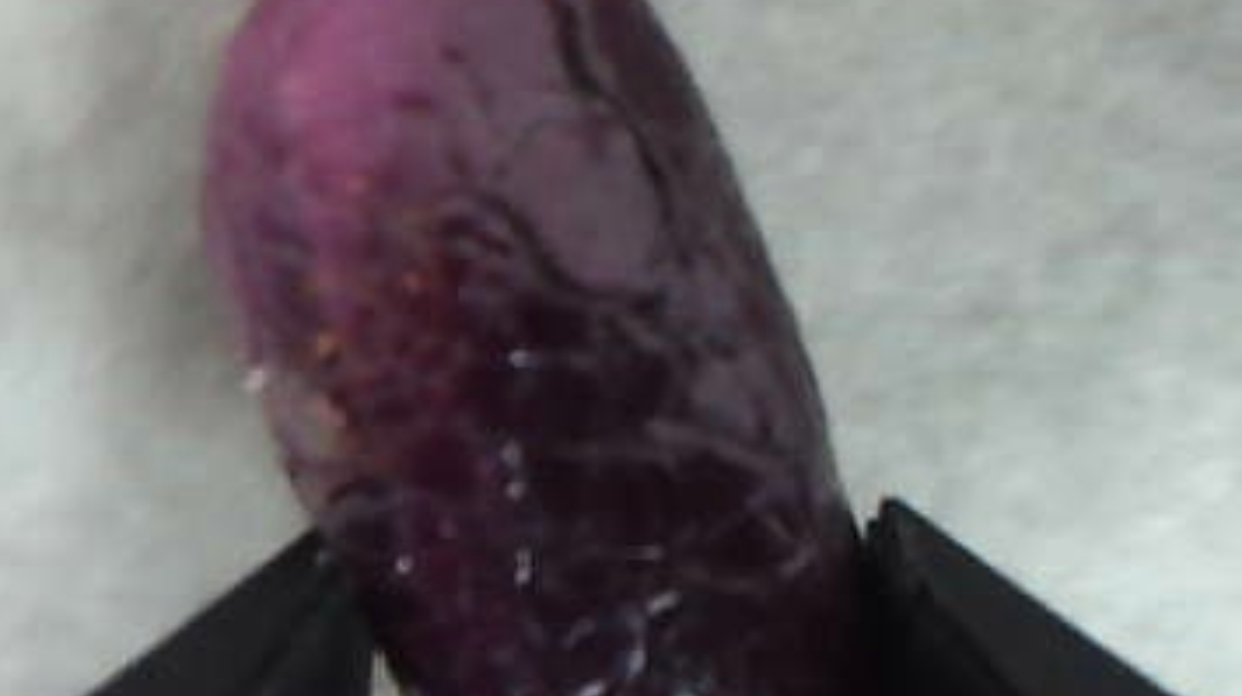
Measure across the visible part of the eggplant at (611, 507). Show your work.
Actual size: about 3.6 cm
Endpoints: (366, 608), (822, 421)
Size in the image = sqrt((822 - 366)^2 + (608 - 421)^2) = 493 px
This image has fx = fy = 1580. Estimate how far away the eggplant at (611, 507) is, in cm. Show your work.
Distance from the camera = focal length * actual size / size in the image = 1580 * 3.6 / 493 = 11.5 cm
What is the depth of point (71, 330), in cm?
15.0
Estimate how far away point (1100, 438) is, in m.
0.159
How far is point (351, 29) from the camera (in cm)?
10.7
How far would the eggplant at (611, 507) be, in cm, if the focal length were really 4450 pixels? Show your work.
Distance from the camera = focal length * actual size / size in the image = 4450 * 3.6 / 493 = 32.5 cm
